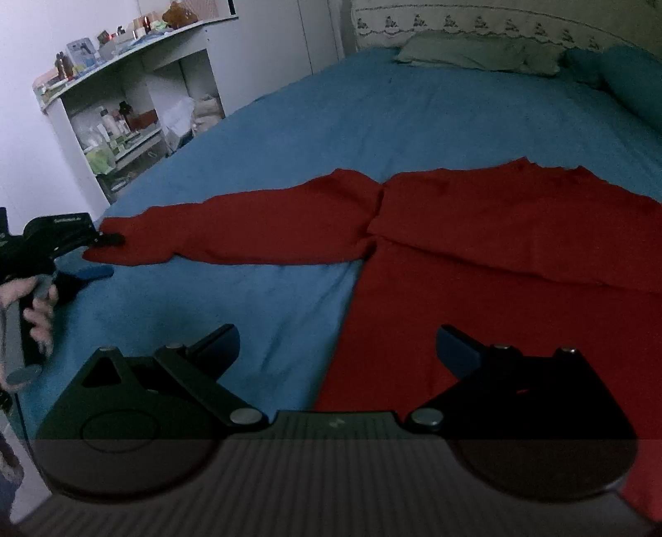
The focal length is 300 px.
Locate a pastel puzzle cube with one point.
This image doesn't seem to have a pastel puzzle cube in it.
Is the point at (243, 248) set back farther from the camera than the point at (227, 36)? Write 1 for yes and 0 for no.
0
So is the point at (329, 233) further from the camera than 29 inches, would you say? Write 1 for yes and 0 for no.
0
camera to the red garment at (488, 264) distance pls
Tell me briefly.
Roughly 9.6 inches from the viewpoint.
Point to the blue bedspread, then give the depth in inches.
(414, 116), 21.3 inches
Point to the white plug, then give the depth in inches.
This image doesn't seem to have a white plug in it.
